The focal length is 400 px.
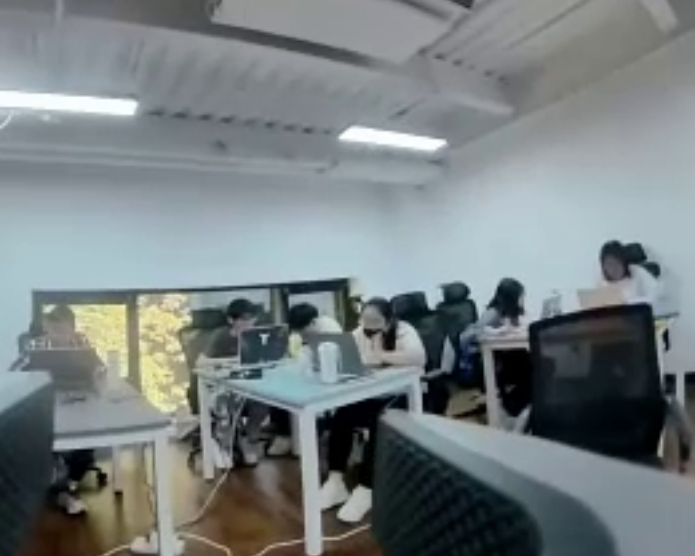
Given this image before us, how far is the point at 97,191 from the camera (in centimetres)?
296.3

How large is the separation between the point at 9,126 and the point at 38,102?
0.79 m

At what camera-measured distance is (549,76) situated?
137.04 inches

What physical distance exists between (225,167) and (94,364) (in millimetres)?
2053

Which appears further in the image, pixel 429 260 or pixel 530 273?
pixel 429 260

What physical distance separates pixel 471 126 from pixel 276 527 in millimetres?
3916

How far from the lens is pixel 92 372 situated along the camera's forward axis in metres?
1.84

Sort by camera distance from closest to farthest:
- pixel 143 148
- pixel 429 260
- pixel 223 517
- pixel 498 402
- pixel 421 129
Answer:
pixel 223 517, pixel 143 148, pixel 498 402, pixel 421 129, pixel 429 260

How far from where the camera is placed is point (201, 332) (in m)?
3.01

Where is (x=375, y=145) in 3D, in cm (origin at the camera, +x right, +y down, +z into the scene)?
(34.6, -139.6, 432.2)

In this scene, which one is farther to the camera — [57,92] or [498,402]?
[498,402]

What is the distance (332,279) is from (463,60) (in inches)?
99.99

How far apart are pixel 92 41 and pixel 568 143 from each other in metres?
3.99

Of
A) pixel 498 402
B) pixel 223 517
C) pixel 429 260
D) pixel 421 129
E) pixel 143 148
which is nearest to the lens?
pixel 223 517

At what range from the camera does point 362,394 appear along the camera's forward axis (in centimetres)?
190.4

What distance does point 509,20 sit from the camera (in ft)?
8.97

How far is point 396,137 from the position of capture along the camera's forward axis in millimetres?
3096

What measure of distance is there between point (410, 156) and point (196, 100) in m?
2.54

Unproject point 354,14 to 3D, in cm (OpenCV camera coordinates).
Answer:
(11.4, -136.4, 190.7)

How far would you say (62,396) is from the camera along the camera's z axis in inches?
60.38

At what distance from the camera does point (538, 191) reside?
386.8 centimetres

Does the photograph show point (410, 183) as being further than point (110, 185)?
Yes

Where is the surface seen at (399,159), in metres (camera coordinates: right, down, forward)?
(0.613, -1.283, 4.495)
